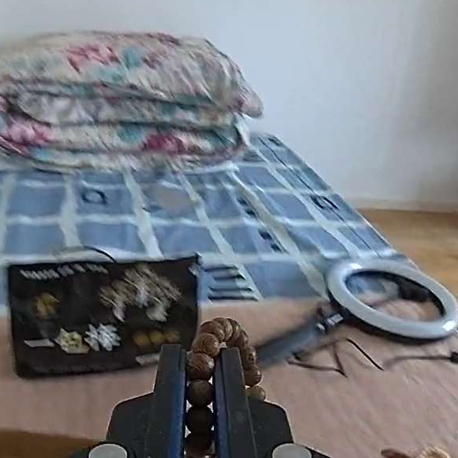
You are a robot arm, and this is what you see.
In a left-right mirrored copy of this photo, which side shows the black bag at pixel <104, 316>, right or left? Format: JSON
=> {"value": "right"}
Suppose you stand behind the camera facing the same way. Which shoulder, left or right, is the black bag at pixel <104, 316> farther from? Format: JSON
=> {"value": "right"}
